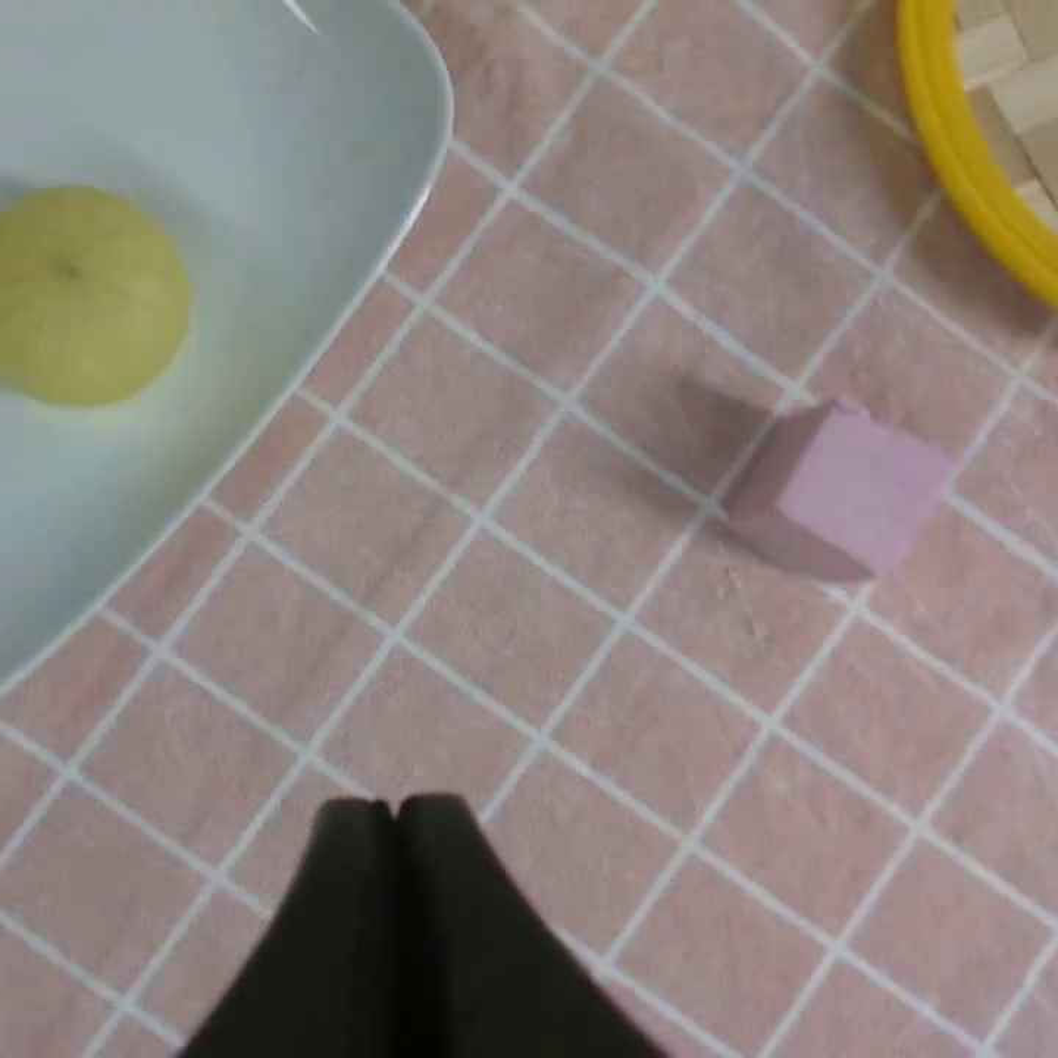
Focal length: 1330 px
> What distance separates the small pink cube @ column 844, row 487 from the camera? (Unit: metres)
0.332
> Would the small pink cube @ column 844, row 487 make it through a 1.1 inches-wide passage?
No.
